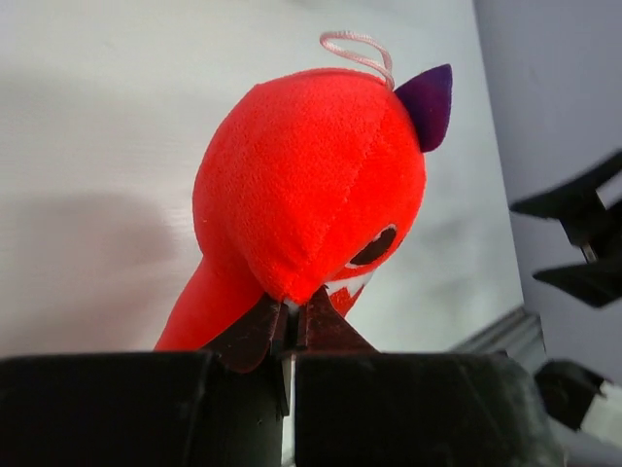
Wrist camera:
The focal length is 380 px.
I'm trying to figure out if the point at (84, 369) or the point at (88, 313) is closer to the camera. Which? -> The point at (84, 369), I think.
How far back from the lens is the point at (209, 238)? (in inches) -> Around 5.0 in.
How far does the point at (111, 79) lie from the point of view of this shot? (in inches) -> Around 10.5 in.
How far back from the lens is the point at (190, 248)? (in inches) -> Roughly 11.4 in from the viewpoint.
Would you say the point at (515, 430) sits under 2.1 in away from the camera? (yes/no) -> Yes
Can you tell how far the point at (47, 167) is from the camera? (in inches) -> 9.1 in.
Next, the distance between the point at (88, 313) and the point at (47, 167). (in inches) -> About 3.7 in.
